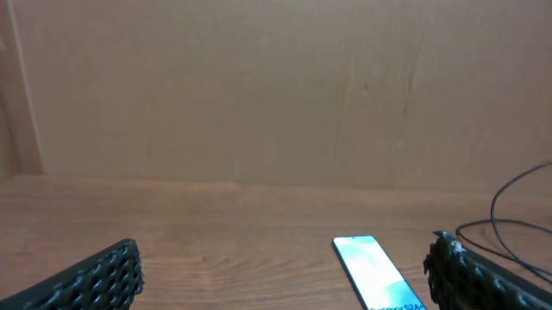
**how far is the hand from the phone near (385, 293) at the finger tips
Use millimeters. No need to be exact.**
338 mm.

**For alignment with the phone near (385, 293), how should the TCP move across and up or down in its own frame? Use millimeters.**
Right: 143 mm and down: 250 mm.

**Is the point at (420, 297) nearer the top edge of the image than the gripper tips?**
No.

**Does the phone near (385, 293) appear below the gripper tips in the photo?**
Yes.

